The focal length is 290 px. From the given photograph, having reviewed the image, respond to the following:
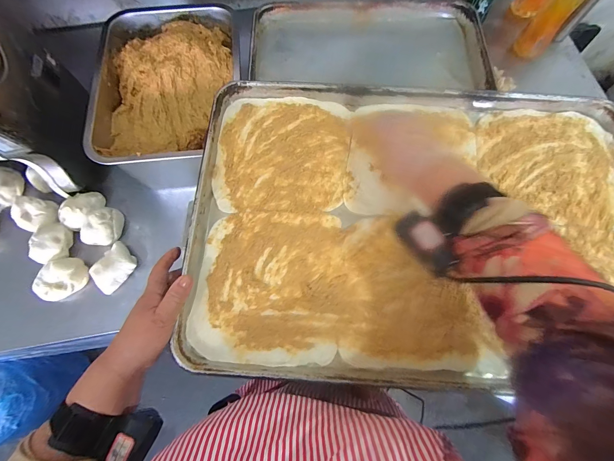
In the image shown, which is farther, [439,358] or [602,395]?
[439,358]

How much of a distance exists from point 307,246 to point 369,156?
0.16 metres

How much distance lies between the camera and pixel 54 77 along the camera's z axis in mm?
552

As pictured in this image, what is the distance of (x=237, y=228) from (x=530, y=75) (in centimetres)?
88.6

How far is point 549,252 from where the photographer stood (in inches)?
9.27

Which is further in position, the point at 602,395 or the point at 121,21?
the point at 121,21

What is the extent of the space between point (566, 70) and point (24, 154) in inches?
46.15

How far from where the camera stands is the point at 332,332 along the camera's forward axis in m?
0.35

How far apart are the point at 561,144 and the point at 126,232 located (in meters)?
0.77

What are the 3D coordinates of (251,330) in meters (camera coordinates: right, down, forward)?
(-0.067, 0.121, 0.351)

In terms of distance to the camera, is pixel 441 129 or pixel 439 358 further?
pixel 441 129

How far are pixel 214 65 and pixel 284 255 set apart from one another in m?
0.44

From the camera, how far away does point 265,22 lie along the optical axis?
0.54m

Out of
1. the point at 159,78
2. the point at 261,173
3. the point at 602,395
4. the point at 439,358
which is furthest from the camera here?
the point at 159,78

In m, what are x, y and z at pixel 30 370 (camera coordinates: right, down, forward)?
(-0.857, 0.435, 0.899)

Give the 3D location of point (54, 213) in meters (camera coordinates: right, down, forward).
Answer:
(-0.516, -0.034, 0.593)

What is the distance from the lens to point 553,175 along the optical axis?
0.41 metres

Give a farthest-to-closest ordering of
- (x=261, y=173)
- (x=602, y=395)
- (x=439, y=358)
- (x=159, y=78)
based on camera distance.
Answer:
(x=159, y=78), (x=261, y=173), (x=439, y=358), (x=602, y=395)

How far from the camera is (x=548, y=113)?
448 millimetres

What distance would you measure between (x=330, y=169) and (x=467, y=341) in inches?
11.03

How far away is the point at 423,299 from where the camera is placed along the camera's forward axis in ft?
1.18

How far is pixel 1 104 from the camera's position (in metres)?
0.41

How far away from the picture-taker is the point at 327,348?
13.69 inches
